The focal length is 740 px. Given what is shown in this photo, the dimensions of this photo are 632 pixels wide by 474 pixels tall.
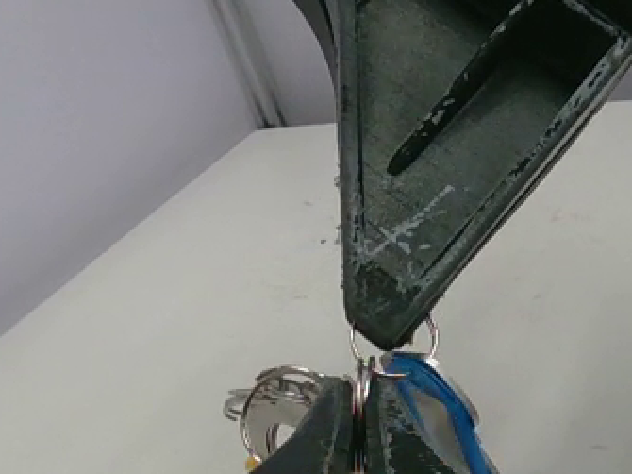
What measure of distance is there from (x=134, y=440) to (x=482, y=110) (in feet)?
1.217

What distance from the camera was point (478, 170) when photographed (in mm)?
157

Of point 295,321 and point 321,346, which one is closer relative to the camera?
point 321,346

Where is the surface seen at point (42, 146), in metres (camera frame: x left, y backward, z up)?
(0.258, -0.727, 0.084)

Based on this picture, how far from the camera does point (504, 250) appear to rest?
498 millimetres

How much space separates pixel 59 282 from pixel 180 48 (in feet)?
0.964

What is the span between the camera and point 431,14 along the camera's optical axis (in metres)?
0.168

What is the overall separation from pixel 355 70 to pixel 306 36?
28.88 inches

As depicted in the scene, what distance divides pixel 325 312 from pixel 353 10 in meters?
0.362

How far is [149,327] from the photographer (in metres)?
0.579

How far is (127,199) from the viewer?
2.615 ft

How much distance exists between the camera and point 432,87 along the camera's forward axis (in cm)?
16.2

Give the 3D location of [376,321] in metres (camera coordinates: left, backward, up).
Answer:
(-0.012, -0.149, -0.017)

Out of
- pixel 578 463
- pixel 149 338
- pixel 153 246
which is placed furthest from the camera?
pixel 153 246

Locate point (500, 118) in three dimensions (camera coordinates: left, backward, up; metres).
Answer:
(-0.040, -0.160, 0.026)

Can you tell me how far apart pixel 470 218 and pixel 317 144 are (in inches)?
25.07

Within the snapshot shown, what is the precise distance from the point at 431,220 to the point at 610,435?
0.234 metres

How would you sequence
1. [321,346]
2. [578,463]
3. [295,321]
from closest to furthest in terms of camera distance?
[578,463], [321,346], [295,321]

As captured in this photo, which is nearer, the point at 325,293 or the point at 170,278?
the point at 325,293

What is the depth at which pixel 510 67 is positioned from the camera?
0.163m

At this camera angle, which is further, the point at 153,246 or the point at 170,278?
the point at 153,246

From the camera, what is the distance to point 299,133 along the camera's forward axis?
83.9 centimetres

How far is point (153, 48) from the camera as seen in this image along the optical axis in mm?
824
